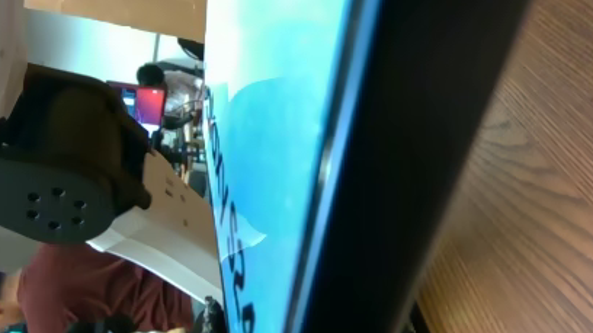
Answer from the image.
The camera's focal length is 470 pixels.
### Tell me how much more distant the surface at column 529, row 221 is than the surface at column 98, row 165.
13 cm

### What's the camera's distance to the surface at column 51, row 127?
25 cm

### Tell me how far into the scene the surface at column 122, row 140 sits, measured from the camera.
28 cm

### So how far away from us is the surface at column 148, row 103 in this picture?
267 cm

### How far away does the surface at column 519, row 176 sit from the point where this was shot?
39 cm

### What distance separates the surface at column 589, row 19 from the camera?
35 cm

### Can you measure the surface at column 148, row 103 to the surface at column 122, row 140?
252 cm

